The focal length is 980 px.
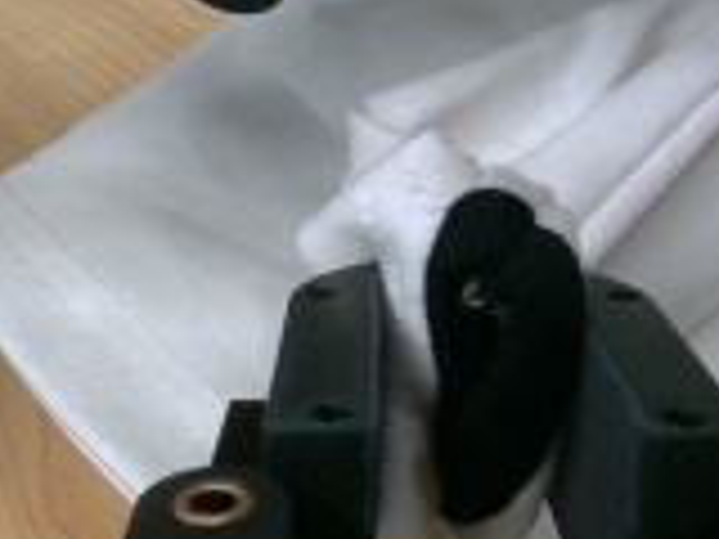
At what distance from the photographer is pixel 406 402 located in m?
0.092

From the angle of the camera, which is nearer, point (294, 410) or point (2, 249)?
point (294, 410)

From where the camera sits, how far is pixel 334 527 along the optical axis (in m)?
0.073

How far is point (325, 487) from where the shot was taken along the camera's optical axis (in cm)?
7.3

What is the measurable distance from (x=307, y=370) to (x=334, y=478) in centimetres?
1.2

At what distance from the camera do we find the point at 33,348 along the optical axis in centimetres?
19.5

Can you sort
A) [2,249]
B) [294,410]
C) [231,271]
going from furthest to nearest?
[2,249]
[231,271]
[294,410]

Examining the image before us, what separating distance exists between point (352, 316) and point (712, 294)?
0.084 m

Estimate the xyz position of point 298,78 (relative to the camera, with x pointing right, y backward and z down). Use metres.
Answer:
(-0.014, -0.228, -0.044)

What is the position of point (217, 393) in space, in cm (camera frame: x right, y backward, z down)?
(-2.5, -17.4, 2.2)

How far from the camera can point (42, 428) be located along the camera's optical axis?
0.183 meters

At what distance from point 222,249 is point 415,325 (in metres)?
0.112

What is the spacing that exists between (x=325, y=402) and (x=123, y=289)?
0.433ft

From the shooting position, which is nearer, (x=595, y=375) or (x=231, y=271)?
(x=595, y=375)

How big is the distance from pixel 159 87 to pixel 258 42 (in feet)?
0.087

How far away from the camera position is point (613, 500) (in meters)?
0.078

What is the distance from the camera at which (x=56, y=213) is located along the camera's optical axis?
22.2 cm

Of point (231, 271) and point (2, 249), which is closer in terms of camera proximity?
point (231, 271)

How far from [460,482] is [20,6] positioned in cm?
27.6

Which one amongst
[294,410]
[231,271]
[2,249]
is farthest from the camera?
[2,249]

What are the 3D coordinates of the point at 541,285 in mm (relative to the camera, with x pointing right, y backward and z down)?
(16, -88, 1)

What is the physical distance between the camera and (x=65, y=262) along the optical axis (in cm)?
21.0

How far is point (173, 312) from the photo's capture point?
7.54 inches
